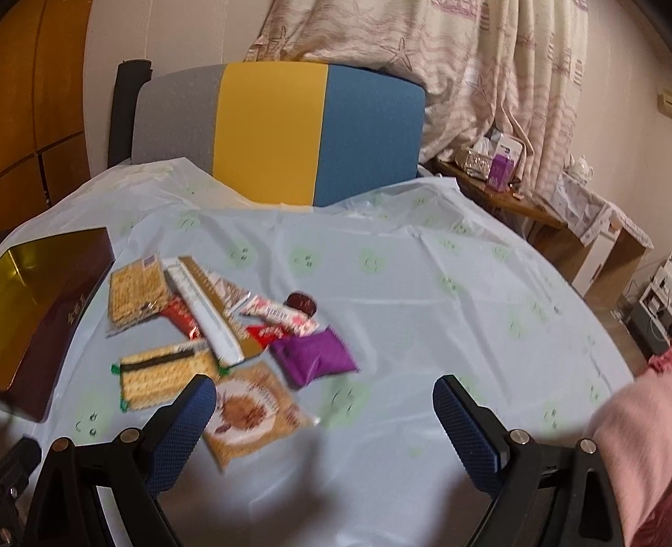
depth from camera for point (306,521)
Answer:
0.131 meters
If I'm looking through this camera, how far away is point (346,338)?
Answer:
0.276 meters
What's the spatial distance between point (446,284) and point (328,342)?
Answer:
0.222 meters
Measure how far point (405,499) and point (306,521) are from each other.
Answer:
0.074 meters
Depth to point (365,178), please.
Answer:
0.951 meters
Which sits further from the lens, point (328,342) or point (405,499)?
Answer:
point (328,342)
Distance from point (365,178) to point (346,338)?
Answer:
0.791 meters
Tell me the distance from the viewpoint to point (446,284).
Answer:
0.384 meters
